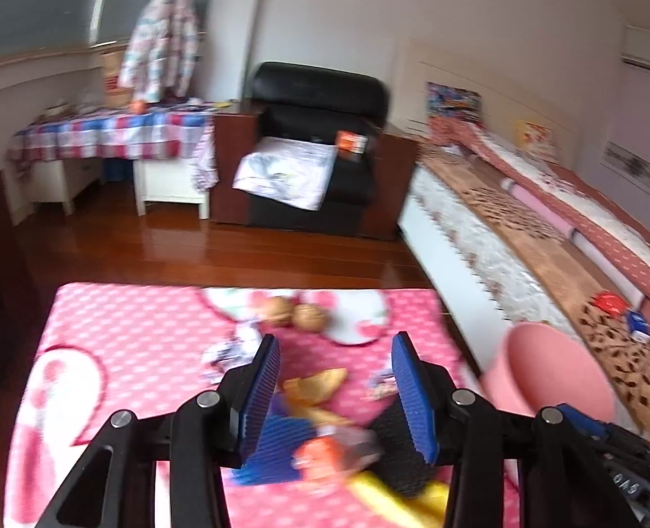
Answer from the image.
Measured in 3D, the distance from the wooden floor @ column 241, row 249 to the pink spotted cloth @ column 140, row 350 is 41.5 inches.
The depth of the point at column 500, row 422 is 2.4 inches.
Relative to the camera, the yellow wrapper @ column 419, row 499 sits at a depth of 7.5 inches.
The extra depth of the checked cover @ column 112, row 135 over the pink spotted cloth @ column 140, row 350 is 31.4 inches.
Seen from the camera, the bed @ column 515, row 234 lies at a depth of 29.2 inches.
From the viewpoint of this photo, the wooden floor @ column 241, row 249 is 51.3 inches away.
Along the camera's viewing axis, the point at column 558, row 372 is 14.6 inches out.
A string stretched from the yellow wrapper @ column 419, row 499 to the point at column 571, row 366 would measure 14.1 inches.
